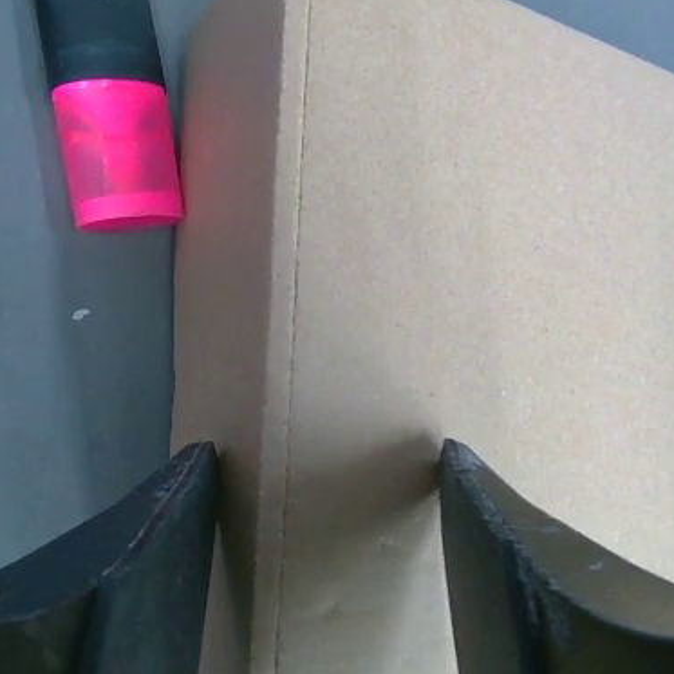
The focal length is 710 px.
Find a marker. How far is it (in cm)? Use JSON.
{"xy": [94, 22], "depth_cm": 16.2}
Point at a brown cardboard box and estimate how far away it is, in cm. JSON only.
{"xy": [472, 226], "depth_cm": 15.2}
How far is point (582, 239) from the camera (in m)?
0.167
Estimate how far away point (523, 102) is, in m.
0.160
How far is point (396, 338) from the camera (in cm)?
14.2
